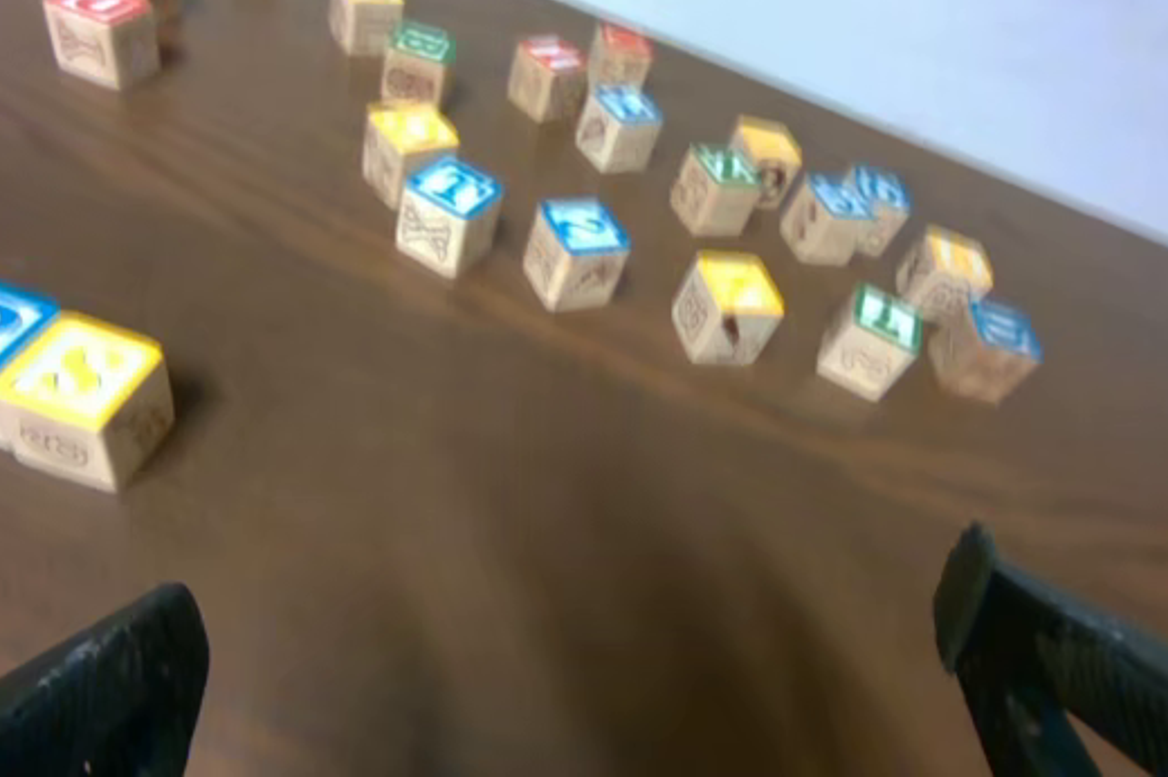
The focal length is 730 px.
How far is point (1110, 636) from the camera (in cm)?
7.0
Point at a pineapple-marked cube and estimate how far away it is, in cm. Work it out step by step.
Pixel: (576, 252)
Edges: (576, 200), (576, 308)
Size in the image = 308 - 200 = 108 px
Real size ≈ 4.3 cm
Distance from the camera = focal length * real size / size in the image = 730 * 4.3 / 108 = 29.1 cm
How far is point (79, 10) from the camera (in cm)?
30.0
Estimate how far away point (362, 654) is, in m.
0.188
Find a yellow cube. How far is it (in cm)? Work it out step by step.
Pixel: (760, 140)
Edges: (751, 117), (785, 193)
Size in the image = sqrt((785 - 751)^2 + (193 - 117)^2) = 83 px
Real size ≈ 4.5 cm
Distance from the camera = focal length * real size / size in the image = 730 * 4.5 / 83 = 39.6 cm
